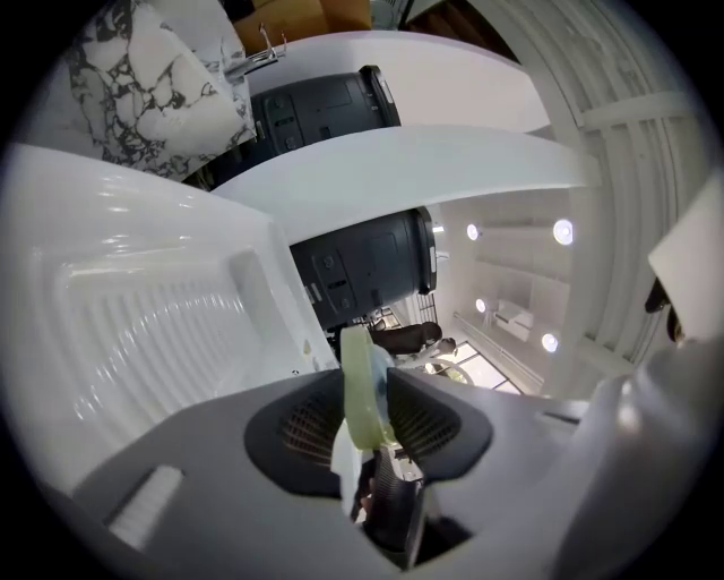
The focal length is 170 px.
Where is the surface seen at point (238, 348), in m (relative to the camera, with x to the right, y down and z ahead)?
(-0.218, 0.103, 0.243)

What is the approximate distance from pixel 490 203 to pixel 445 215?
150.0 centimetres

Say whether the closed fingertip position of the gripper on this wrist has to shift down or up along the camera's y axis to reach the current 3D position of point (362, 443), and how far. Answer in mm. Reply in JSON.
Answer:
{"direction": "down", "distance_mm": 36}

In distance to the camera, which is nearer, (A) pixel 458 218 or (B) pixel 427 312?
(A) pixel 458 218

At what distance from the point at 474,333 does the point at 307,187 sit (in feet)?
24.009

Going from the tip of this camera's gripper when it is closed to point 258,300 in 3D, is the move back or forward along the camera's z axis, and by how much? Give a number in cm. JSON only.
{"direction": "forward", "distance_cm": 18.8}

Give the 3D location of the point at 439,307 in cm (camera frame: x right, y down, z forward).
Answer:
(282.3, 75.1, 621.1)

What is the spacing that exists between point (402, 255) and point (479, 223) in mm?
5799

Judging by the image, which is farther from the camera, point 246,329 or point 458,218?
point 458,218

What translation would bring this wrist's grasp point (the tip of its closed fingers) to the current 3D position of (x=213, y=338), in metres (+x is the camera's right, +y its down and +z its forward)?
(-0.227, 0.019, 0.082)

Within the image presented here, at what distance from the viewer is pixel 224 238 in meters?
0.211

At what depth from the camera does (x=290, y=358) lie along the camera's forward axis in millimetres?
339

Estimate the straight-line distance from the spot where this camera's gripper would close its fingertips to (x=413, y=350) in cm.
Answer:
134.1

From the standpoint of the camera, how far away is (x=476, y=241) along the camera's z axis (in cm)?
525.3

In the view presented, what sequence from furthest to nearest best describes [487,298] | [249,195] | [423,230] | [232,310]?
[487,298], [423,230], [249,195], [232,310]

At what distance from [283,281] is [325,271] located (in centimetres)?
38.4

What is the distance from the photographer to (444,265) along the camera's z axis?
5.601 metres

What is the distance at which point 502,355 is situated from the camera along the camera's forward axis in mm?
4682

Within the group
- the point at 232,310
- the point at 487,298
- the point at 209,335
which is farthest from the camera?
the point at 487,298

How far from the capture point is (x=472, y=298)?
20.225 feet

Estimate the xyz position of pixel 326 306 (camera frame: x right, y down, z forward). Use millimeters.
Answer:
(-194, 91, 826)

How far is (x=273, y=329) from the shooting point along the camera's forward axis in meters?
0.316

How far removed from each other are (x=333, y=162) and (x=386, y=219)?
0.383 metres

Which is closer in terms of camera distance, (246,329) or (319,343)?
(246,329)

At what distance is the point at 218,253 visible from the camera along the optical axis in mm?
213

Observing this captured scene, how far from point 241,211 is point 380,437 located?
0.352 metres

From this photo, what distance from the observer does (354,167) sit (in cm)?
36.6
